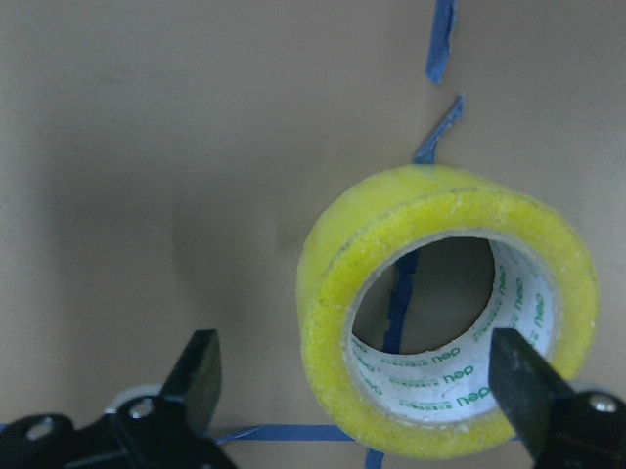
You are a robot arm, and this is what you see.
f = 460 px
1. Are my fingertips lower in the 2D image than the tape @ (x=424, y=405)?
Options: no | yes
no
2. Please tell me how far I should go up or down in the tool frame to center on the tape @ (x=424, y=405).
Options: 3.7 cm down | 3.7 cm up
3.7 cm down
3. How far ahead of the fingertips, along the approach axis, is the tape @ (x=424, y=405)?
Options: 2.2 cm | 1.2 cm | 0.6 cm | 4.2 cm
2.2 cm
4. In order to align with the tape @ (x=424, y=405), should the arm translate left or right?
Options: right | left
right
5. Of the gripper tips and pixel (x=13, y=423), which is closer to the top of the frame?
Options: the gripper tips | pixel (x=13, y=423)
the gripper tips
